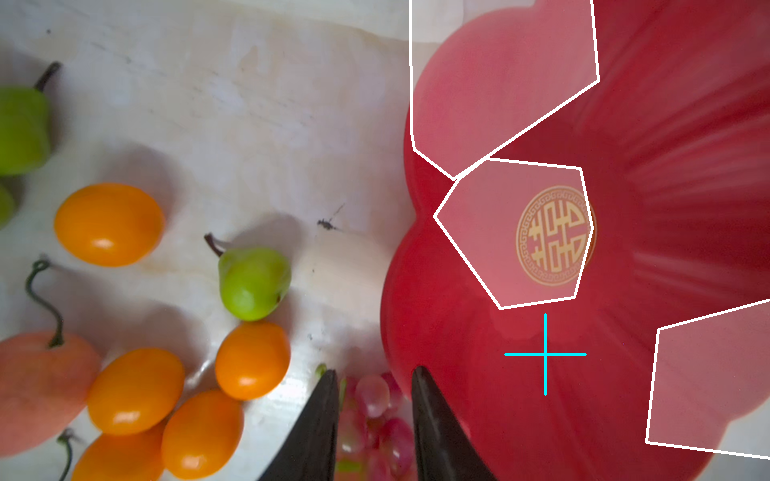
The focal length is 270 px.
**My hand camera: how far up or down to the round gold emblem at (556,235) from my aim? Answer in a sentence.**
On the wrist cam picture, the round gold emblem at (556,235) is away from where the fingers aim, vertically, by 0.6 centimeters up.

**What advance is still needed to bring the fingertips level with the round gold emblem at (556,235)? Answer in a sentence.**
The approach depth from the fingertips to the round gold emblem at (556,235) is about 8.9 centimeters.

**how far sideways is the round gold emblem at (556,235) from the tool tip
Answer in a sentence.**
In the left-right direction, the round gold emblem at (556,235) is displaced from the claw by 11.8 centimeters to the right.

